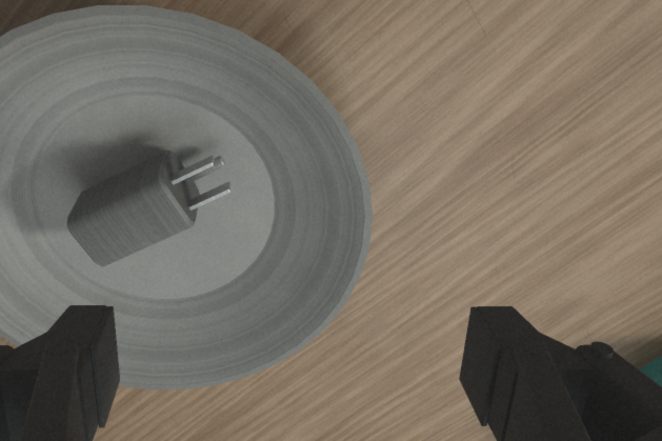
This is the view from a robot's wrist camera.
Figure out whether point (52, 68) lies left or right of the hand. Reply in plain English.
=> In this image, point (52, 68) sits on the gripper's left.
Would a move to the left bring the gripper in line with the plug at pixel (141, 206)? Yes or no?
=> Yes.
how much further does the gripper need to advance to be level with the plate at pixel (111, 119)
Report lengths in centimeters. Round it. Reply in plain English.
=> Along where the gripper points, the separation between its tips and the plate at pixel (111, 119) is 10 cm.
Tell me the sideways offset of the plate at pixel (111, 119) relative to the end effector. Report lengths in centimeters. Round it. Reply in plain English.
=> In the left-right direction, the plate at pixel (111, 119) is displaced from the claw by 7 cm left.
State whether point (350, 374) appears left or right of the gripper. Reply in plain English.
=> To line up with point (350, 374), the gripper must shift right.
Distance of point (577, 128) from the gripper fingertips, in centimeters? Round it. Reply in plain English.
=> Point (577, 128) lies roughly 16 cm from the fingertips.
